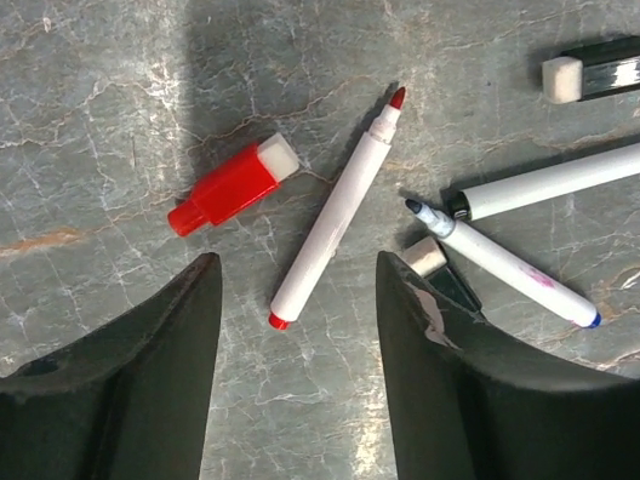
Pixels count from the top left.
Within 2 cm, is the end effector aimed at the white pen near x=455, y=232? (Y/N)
N
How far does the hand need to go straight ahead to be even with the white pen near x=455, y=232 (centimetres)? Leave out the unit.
1.6
